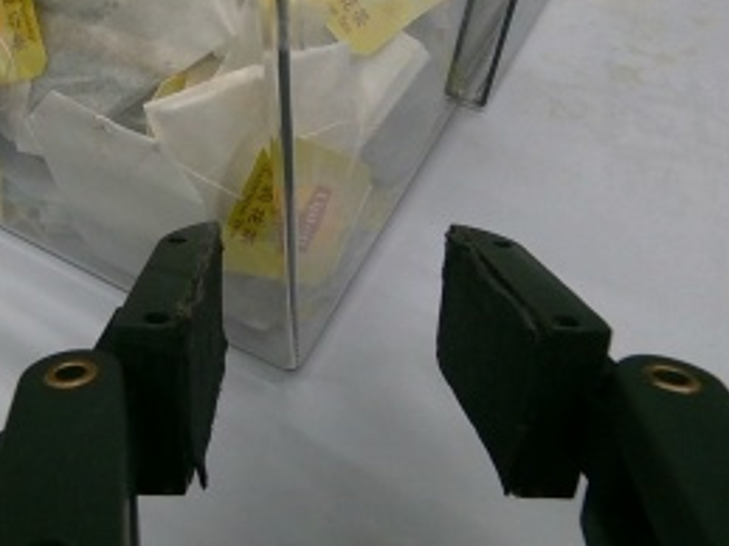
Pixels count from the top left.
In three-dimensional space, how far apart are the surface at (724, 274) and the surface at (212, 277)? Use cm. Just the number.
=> 14.3
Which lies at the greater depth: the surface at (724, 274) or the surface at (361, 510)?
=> surface at (724, 274)
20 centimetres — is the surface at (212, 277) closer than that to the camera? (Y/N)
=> Y
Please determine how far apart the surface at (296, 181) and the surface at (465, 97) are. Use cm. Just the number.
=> 11.0
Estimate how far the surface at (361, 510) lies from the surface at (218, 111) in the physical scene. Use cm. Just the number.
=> 8.5
